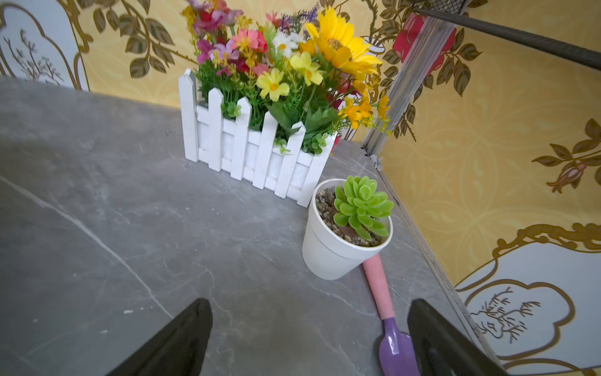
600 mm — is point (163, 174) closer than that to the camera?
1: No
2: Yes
2
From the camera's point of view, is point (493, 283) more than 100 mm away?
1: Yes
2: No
1
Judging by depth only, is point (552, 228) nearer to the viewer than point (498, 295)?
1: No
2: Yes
2
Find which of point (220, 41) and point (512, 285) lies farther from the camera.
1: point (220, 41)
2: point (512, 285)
2
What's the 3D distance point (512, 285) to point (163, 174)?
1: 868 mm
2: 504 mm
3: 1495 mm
2
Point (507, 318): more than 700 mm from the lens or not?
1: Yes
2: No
2
